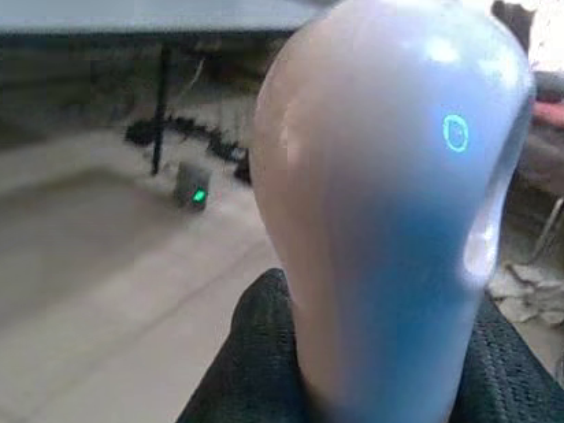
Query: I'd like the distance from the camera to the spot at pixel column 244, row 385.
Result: Roughly 6.2 cm.
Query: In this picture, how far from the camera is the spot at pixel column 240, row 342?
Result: Roughly 6.8 cm.
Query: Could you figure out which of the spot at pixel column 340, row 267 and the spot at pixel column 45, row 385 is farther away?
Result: The spot at pixel column 45, row 385.
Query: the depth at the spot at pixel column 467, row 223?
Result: Roughly 5.5 cm.
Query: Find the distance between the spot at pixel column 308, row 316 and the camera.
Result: Roughly 5.8 cm.
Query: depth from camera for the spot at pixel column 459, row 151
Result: Roughly 5.6 cm.
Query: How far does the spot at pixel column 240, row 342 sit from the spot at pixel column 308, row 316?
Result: Roughly 1.4 cm.
